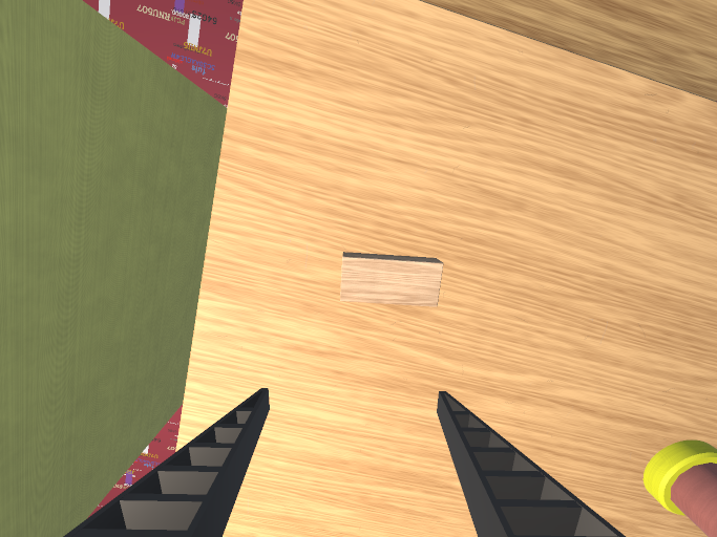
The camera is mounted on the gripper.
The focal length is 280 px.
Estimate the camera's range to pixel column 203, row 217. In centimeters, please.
Approximately 91.6 cm.
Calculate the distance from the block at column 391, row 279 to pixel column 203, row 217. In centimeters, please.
Approximately 87.7 cm.
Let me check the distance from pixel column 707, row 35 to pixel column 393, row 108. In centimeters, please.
Approximately 72.0 cm.
